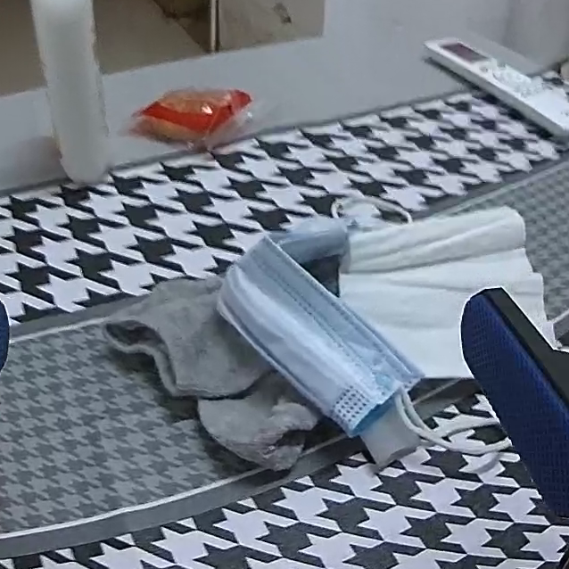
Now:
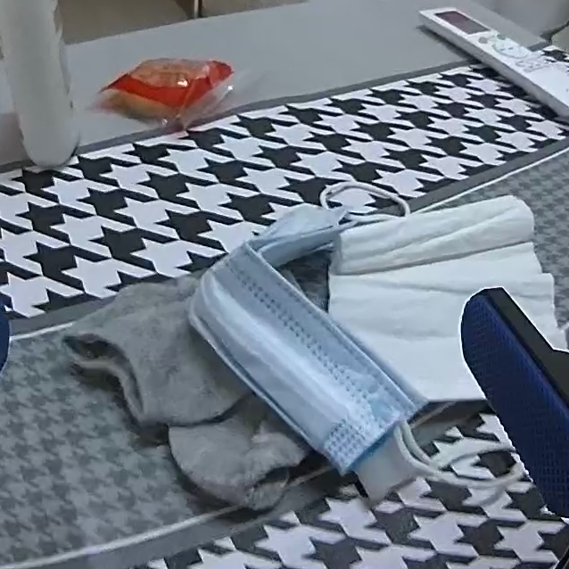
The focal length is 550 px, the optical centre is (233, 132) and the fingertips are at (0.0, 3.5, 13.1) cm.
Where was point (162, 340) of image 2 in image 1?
[193, 325]
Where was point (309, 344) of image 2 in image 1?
[322, 324]
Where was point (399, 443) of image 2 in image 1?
[401, 412]
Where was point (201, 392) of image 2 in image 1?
[226, 370]
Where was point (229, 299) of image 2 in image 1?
[252, 287]
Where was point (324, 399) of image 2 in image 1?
[335, 369]
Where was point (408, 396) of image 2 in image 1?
[408, 369]
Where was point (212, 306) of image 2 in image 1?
[238, 292]
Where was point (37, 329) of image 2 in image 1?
[78, 322]
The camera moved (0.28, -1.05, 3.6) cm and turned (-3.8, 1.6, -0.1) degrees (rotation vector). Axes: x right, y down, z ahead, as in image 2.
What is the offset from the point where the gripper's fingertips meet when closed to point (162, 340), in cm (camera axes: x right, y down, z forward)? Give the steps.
In image 1: (193, 325)
Lens distortion: large, but it mostly cancels out here
With the camera's turn undone = (193, 325) rotated by (3.8, -1.6, 0.1) degrees = (178, 285)
Parallax in y = 285 − 340 = -55 px
Pixels from centre = 285 − 132 = 153 px
Depth = (focal length × move down − pixels from centre × move ahead) / parallax = (550 × (-1.05) − 153 × 3.6) / (-55) = (-577.5 − 550.8) / (-55) = -1128.3 / (-55) = 20.5 cm
Right of the camera ≈ -2.8 cm
Down from the camera ≈ 8.2 cm
From the fingertips = (right, down, depth) − fingertips = (-2.8, 8.2, 20.5) − (0.0, 3.5, 13.1) = (-2.8, 4.7, 7.4) cm
Would the fingertips close on that exact spot? no
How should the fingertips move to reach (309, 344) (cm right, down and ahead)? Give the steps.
In image 1: (322, 324)
Lens distortion: large, but it mostly cancels out here
With the camera's turn undone = (322, 324) rotated by (3.8, -1.6, 0.1) degrees = (304, 283)
Parallax in y = 283 − 344 = -61 px
Pixels from centre = 283 − 132 = 151 px
Depth = (focal length × move down − pixels from centre × move ahead) / parallax = (550 × (-1.05) − 151 × 3.6) / (-61) = (-577.5 − 543.6) / (-61) = -1121.1 / (-61) = 18.4 cm
Right of the camera ≈ 2.7 cm
Down from the camera ≈ 7.5 cm
From the fingertips = (right, down, depth) − fingertips = (2.7, 7.5, 18.4) − (0.0, 3.5, 13.1) = (2.7, 4.0, 5.3) cm
Would the fingertips close on that exact spot? no
